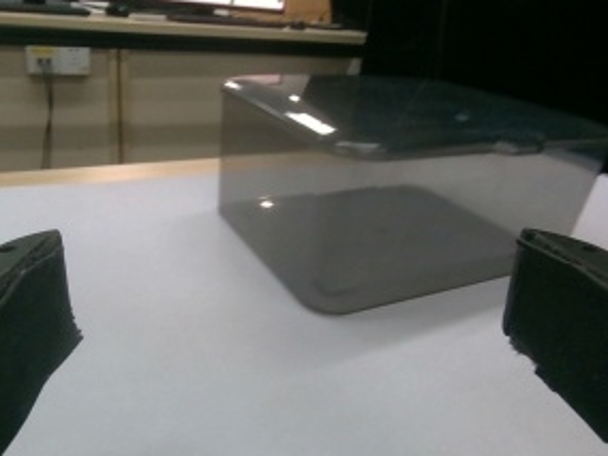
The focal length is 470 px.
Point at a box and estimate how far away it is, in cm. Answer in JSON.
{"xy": [390, 176], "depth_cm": 23.2}
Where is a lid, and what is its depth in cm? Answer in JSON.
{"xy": [375, 116], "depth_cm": 26.9}
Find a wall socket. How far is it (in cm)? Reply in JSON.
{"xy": [69, 58], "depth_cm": 131.7}
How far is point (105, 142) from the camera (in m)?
1.51
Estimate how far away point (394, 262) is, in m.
0.26
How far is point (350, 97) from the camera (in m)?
0.31
